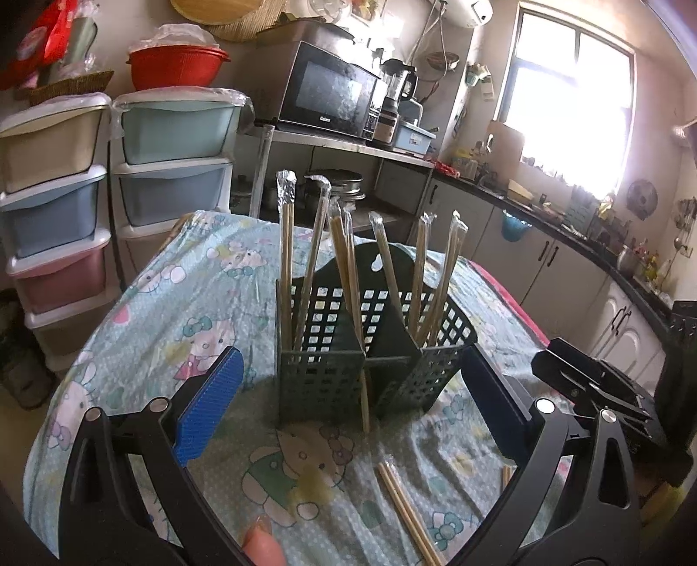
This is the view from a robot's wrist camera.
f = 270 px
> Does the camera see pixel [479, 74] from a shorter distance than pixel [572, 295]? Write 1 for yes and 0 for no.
0
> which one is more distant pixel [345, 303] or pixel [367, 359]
pixel [345, 303]
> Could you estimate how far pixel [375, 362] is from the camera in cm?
20.0 centimeters
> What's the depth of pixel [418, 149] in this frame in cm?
135.6 centimeters
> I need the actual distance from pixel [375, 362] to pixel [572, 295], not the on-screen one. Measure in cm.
156.0 centimeters
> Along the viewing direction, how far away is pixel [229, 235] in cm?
51.2 centimeters
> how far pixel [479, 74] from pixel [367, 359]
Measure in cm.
215.0 centimeters
